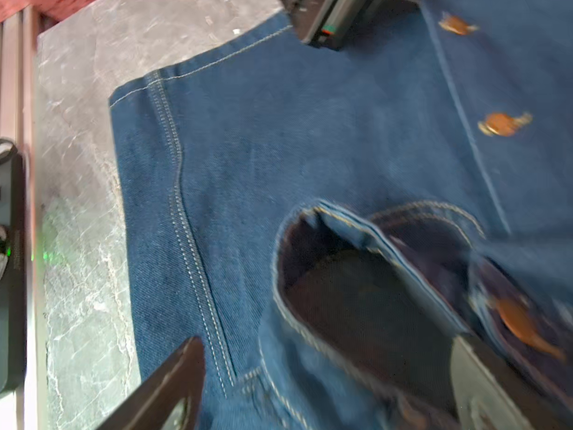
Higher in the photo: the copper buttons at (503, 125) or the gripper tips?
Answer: The copper buttons at (503, 125).
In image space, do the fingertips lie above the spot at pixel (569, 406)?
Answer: Yes.
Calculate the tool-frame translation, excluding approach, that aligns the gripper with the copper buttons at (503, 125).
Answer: Right 107 mm, up 31 mm.
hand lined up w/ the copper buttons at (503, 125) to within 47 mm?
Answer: No.
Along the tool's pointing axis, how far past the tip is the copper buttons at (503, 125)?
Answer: Roughly 120 mm.
